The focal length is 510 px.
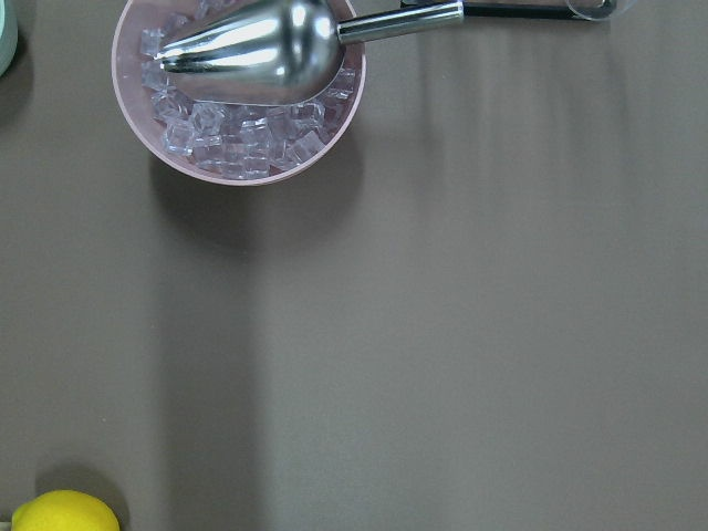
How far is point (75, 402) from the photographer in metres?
0.472

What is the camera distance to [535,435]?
485mm

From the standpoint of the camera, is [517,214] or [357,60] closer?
[357,60]

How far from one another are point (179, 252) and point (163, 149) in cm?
10.8

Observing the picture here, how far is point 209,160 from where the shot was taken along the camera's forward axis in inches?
17.13

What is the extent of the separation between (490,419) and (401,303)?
0.454 ft

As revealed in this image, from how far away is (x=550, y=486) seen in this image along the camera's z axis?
48.2 cm

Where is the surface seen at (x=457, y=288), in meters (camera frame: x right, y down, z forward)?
(0.098, 0.023, 0.491)

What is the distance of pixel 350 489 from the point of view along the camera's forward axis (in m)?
0.476

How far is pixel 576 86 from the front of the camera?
50.7cm

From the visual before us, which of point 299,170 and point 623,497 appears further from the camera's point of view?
point 623,497

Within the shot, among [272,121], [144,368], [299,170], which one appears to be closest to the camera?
[299,170]

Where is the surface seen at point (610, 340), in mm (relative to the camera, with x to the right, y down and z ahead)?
(245, 74, 493)

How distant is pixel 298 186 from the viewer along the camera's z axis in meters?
0.491

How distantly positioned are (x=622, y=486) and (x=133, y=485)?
458 millimetres

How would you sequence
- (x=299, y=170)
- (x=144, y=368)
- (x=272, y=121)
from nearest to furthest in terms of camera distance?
(x=299, y=170) → (x=272, y=121) → (x=144, y=368)

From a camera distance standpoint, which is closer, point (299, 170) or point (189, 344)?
point (299, 170)

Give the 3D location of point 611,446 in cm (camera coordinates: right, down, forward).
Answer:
(24.4, 17.4, 48.7)

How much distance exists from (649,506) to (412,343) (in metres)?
0.274

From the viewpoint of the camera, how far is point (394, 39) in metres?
0.503

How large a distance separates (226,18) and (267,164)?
0.379 ft

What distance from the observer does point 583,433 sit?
0.487m

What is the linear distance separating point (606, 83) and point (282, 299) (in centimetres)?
38.4
